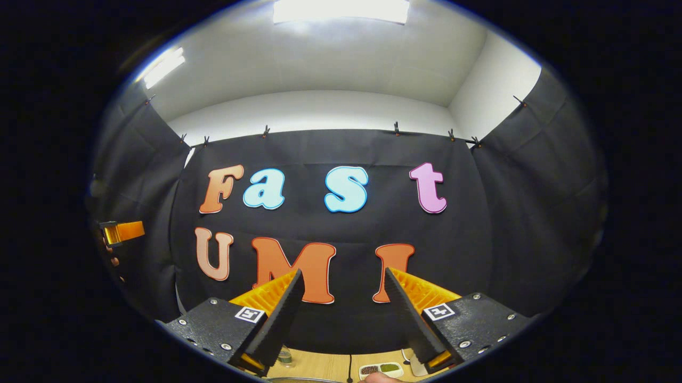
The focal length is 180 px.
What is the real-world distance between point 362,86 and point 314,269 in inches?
78.44

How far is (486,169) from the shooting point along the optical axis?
674 mm

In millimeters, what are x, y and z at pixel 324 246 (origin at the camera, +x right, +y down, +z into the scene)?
(-66, 217, 608)

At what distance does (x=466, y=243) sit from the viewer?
57.6cm

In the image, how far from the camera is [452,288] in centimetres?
50.5

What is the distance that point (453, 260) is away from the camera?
1.827 ft

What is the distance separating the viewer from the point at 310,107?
1.580 meters

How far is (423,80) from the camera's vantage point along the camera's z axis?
1.254 meters

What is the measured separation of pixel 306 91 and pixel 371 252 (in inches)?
78.80

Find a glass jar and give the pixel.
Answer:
(285, 356)

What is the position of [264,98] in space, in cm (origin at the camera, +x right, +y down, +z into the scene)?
(-94.3, -131.6, 156.4)

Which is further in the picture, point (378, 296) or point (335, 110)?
point (335, 110)

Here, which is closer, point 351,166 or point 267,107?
point 351,166

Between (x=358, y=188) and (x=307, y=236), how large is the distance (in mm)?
305

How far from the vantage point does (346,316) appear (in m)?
0.491

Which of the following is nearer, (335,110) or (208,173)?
(208,173)

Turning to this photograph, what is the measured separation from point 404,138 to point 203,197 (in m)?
1.176

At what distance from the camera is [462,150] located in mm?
768

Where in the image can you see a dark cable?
(350, 367)
